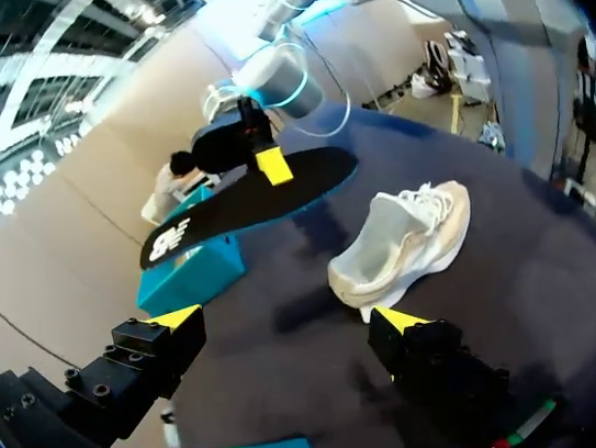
How far would I have to move to get from the spot at pixel (143, 161) to the sneaker at (404, 239) in a straight line?
A: 284 cm
B: 468 cm
C: 173 cm
Answer:
A
Checking: how far is the held insole at (251, 199) from the spot at pixel (121, 176)?
A: 109 cm
B: 420 cm
C: 268 cm
D: 171 cm
Answer:
C
Camera-to-sneaker at (404, 239) range?
A: 59 cm
B: 27 cm
Answer:
B
distance camera the held insole at (251, 199)
A: 10 cm
B: 21 cm
C: 5 cm
Answer:
B
